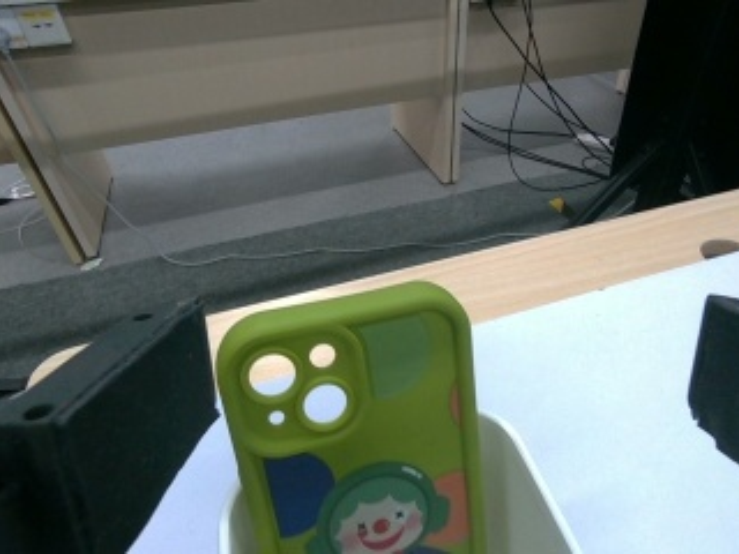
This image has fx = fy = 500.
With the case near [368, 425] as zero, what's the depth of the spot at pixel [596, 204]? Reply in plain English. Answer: It's 1.23 metres farther away.
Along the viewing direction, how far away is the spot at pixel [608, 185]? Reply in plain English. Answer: It's 1.40 metres away.
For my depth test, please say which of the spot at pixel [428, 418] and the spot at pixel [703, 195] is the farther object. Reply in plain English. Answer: That's the spot at pixel [703, 195].
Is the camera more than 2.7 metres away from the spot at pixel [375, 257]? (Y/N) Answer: N.
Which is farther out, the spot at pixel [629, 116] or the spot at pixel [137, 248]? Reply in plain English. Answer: the spot at pixel [137, 248]
